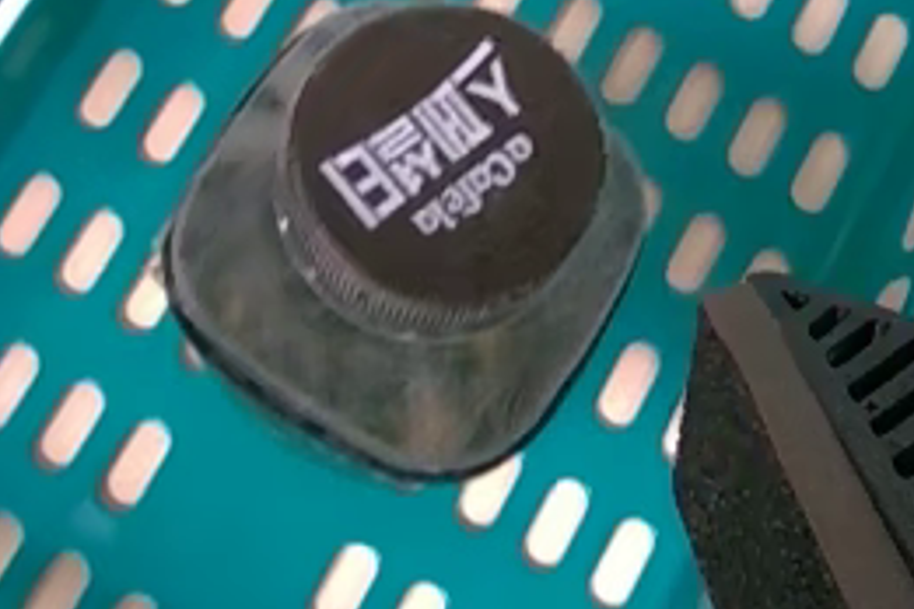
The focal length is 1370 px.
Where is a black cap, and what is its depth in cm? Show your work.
Pixel: (446, 138)
Opposite edges: (442, 5), (442, 330)
Span in pixels = 330 − 5 = 325 px
Actual span ≈ 4.0 cm
Distance = focal length × actual span / span in pixels = 1370 × 4.0 / 325 = 16.9 cm
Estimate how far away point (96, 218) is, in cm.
33.1
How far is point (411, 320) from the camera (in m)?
0.164
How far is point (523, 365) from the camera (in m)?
0.194
